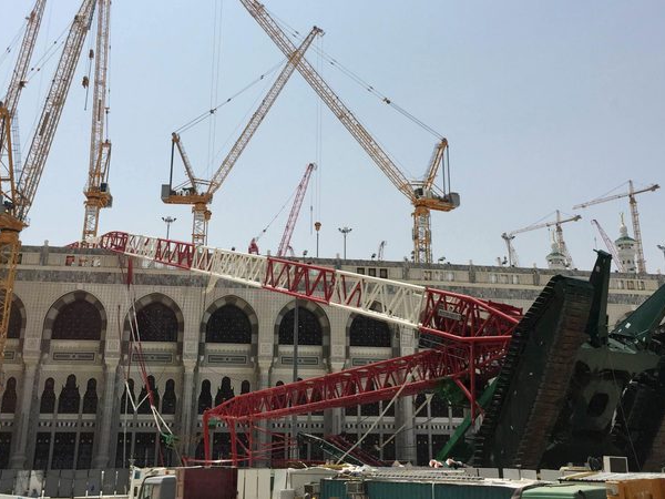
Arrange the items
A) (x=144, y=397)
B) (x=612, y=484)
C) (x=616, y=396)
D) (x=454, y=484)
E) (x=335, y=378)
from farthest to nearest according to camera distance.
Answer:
(x=144, y=397) > (x=335, y=378) > (x=616, y=396) > (x=454, y=484) > (x=612, y=484)

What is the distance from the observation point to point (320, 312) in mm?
59019

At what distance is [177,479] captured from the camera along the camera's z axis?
27.4m

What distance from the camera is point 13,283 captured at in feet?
183

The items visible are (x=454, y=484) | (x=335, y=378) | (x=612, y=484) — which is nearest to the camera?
(x=612, y=484)

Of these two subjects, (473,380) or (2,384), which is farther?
(2,384)

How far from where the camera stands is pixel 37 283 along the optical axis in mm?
56790

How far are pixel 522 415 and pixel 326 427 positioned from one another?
104ft

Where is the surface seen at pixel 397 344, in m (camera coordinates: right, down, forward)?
(5.85, 8.56, 58.86)

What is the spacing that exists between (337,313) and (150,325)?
652 inches

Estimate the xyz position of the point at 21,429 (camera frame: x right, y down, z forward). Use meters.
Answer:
(-25.16, 14.59, 53.25)

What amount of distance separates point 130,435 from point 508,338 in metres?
36.9

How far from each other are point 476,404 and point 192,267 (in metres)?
27.1

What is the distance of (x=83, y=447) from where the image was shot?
55.0 metres

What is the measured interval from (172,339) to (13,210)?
18946 millimetres

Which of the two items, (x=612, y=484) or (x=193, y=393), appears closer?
(x=612, y=484)

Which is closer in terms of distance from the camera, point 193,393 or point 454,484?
point 454,484

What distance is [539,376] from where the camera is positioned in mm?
27212

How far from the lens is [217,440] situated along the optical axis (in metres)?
56.4

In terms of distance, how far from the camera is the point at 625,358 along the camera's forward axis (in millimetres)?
30051

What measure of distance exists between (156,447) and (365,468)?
35.0m

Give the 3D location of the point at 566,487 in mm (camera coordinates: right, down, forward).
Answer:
(5560, 5641, 15425)

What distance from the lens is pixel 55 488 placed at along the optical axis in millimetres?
48373
